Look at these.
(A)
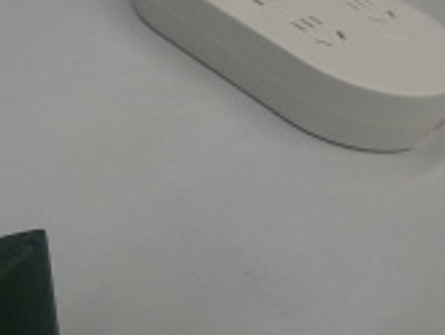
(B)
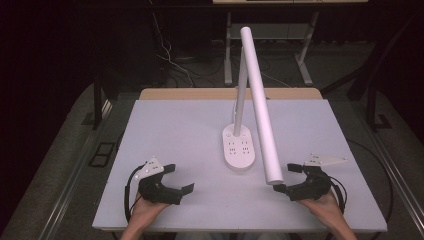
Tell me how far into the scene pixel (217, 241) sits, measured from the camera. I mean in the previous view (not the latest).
19.7 cm
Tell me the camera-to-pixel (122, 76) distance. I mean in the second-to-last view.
25.9 cm
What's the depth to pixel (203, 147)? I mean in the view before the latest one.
23.2 cm
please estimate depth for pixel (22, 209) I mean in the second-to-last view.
19.5 cm
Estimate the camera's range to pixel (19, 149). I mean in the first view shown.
21.5 cm
